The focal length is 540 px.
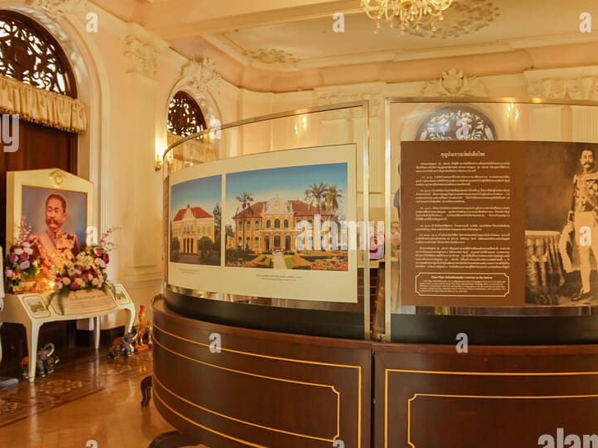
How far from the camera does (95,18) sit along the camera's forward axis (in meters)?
7.48

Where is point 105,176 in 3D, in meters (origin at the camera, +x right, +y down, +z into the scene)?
(-2.57, -0.61, 7.62)

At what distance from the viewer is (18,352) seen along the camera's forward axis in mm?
6563

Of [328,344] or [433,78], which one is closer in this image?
[328,344]

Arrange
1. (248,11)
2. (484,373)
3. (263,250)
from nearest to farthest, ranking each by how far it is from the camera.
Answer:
(484,373)
(263,250)
(248,11)

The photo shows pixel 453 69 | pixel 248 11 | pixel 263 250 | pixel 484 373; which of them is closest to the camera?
pixel 484 373

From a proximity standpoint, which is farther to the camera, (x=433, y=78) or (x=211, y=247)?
(x=433, y=78)

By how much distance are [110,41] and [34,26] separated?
3.41 feet

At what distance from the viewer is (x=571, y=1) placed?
794cm

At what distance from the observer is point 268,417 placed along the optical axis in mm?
2663

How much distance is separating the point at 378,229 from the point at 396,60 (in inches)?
345

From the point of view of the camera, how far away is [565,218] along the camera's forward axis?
7.85ft

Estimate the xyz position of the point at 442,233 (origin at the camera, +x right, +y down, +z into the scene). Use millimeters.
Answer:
(660, 44, 2432)

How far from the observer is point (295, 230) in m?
2.72

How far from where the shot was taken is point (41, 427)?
4.23 m

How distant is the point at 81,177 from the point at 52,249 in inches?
50.5

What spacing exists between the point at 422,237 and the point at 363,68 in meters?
8.99

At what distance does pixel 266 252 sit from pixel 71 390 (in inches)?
138

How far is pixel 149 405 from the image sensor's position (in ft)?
15.7

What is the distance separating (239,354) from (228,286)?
41cm

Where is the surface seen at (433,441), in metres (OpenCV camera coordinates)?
(0.61, 0.99, 2.35)

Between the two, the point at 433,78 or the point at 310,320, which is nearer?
the point at 310,320

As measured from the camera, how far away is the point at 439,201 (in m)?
2.44
